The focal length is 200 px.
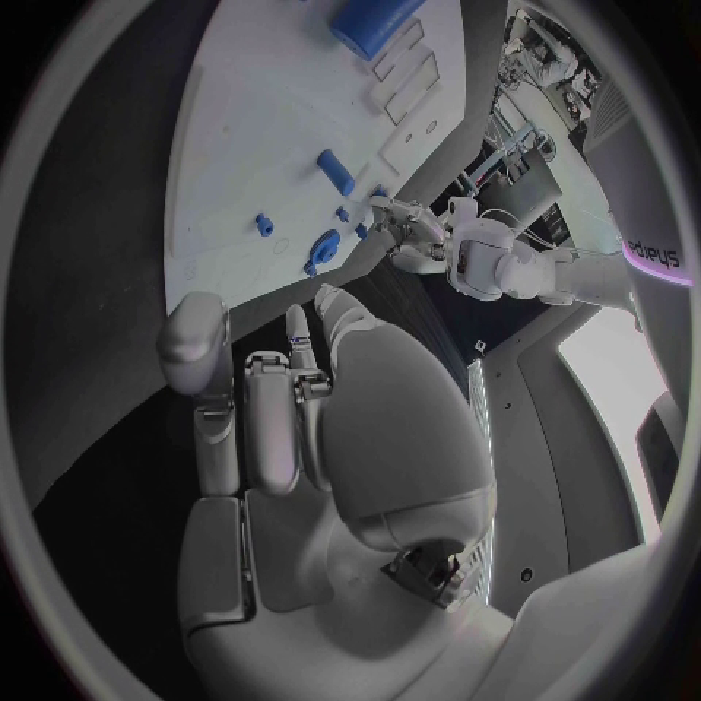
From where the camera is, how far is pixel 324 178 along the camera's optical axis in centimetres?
17.4

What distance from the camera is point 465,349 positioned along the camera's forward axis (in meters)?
2.87

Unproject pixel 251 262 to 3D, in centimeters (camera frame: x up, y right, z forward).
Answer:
(8.5, -11.3, 21.1)

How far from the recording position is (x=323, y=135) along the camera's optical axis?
126mm

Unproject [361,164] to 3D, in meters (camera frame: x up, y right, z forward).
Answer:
(0.188, 0.019, 0.205)

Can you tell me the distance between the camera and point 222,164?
87 millimetres

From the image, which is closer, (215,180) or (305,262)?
(215,180)

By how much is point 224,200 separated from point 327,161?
9.1 centimetres

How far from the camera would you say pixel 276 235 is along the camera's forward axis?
20.8 centimetres

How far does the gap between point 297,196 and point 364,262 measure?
49.4 centimetres

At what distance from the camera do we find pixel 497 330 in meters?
2.47

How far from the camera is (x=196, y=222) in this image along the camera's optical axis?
0.336ft

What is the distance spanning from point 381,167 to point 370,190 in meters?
0.04

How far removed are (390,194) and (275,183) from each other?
10.66 inches

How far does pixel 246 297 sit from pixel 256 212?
5.35 inches

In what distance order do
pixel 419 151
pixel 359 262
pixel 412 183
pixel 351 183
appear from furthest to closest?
pixel 359 262 > pixel 412 183 > pixel 419 151 > pixel 351 183

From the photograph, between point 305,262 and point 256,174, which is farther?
point 305,262

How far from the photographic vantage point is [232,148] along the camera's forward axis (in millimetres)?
84

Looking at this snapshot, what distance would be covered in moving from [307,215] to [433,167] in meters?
0.36

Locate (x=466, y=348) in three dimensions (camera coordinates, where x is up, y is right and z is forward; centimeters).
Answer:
(3.2, 195.9, 285.2)

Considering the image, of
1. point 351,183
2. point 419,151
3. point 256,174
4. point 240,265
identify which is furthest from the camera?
point 419,151

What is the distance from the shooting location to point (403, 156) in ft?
0.78

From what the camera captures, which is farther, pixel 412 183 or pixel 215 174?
pixel 412 183
